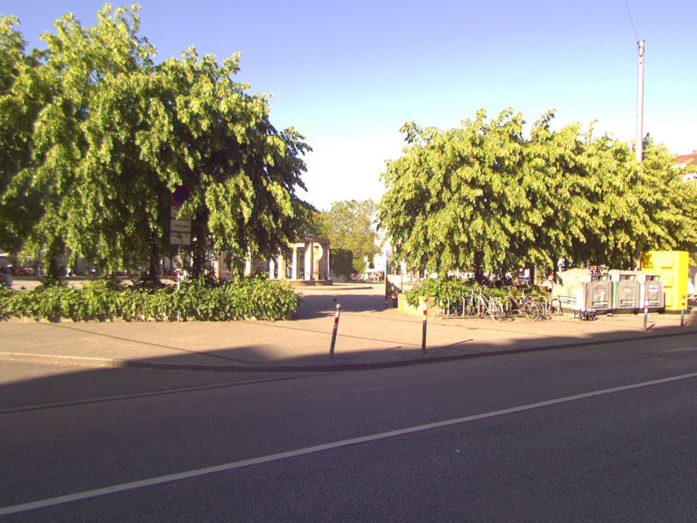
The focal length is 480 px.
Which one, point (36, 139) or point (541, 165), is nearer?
point (36, 139)

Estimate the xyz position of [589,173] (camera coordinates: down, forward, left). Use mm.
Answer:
(-3088, 17597, -8825)

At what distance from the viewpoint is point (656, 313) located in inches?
685

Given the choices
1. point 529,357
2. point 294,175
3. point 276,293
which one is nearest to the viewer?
point 529,357

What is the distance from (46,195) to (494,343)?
1135 cm

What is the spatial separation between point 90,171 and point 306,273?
23.7m

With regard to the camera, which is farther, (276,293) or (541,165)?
(541,165)

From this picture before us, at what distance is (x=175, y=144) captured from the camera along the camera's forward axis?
12662 mm

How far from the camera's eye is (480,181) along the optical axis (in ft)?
51.4

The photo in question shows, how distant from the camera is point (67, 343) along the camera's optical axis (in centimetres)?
946

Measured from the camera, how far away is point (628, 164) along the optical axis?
18856 millimetres

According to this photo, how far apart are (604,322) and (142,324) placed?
13163 millimetres

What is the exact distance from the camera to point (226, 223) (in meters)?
13.1

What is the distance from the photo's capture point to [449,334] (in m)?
11.4

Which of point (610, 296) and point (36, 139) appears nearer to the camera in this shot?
point (36, 139)

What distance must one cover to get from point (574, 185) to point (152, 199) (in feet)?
46.2

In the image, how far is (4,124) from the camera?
12.1 metres

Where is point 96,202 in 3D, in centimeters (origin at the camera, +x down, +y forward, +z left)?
(-138, 1206, 620)

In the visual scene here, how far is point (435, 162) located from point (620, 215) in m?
8.26

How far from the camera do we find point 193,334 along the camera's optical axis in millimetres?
10729

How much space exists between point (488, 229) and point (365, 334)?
664 centimetres

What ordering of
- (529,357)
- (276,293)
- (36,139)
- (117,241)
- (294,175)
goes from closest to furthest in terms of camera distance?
1. (529,357)
2. (36,139)
3. (117,241)
4. (276,293)
5. (294,175)

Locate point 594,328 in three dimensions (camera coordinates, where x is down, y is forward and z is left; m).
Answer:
(1.77, 13.12, -6.76)
